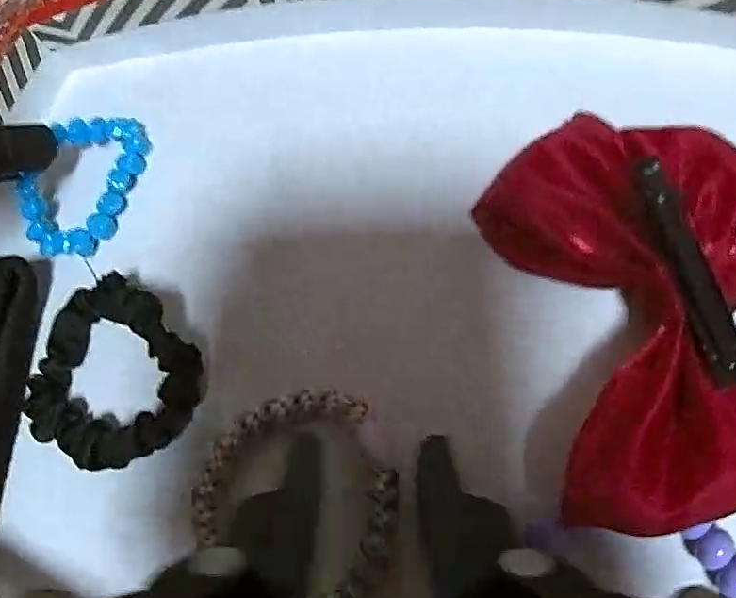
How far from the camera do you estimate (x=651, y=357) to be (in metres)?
0.109

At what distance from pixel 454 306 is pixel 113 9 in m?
0.195

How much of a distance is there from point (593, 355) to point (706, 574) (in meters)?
0.060

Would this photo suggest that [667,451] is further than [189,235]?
No

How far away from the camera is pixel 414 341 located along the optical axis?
14.5 cm

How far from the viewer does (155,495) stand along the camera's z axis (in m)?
0.148

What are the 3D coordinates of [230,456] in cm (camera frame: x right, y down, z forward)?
(-3.6, 4.1, 14.3)

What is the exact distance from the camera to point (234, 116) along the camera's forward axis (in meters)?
0.198

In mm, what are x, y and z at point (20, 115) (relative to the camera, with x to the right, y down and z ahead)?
(-167, -89, 232)

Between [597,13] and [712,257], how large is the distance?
0.317 ft

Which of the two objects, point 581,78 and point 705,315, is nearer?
point 705,315

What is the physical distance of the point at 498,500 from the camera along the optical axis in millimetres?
124

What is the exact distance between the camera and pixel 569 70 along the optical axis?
6.49 inches

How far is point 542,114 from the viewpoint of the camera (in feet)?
0.529

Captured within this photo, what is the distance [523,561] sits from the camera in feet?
0.257

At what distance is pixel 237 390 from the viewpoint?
153 mm

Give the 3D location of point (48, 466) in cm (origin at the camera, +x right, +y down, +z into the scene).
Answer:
(-10.4, 5.4, 16.2)

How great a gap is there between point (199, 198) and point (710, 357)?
0.158 meters

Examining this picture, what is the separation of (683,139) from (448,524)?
10.8 centimetres

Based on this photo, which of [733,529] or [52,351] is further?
[52,351]

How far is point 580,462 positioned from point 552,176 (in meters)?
0.071

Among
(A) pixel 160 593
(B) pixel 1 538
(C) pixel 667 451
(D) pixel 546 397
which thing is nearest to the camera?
(A) pixel 160 593

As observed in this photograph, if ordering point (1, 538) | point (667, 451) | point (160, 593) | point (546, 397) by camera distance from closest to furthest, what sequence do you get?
point (160, 593)
point (667, 451)
point (546, 397)
point (1, 538)
